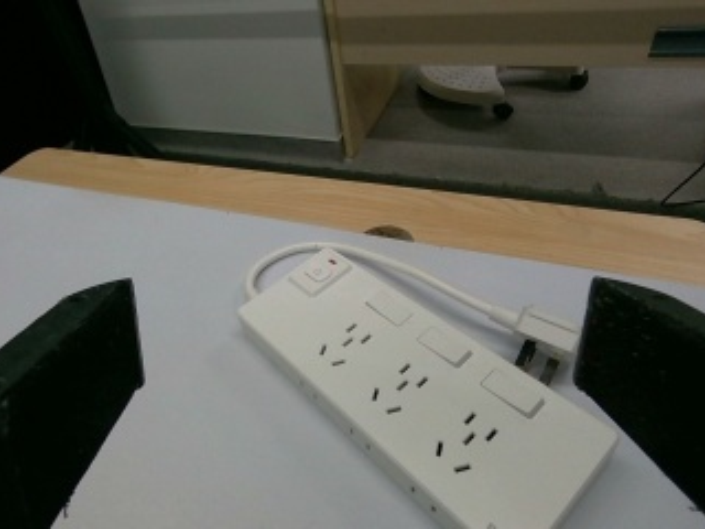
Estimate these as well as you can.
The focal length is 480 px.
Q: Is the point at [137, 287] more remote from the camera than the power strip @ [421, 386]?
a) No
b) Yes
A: b
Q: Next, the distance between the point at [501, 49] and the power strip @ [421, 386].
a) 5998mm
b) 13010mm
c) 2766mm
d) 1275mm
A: d
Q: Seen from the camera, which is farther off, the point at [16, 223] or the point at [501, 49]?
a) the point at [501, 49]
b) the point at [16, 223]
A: a
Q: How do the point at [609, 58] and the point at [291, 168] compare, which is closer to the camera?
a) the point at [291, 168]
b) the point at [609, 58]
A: b
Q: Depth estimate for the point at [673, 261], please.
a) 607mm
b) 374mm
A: b
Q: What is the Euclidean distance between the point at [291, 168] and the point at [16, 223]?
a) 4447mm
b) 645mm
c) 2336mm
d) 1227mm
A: d
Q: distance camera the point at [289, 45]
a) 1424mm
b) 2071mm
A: a
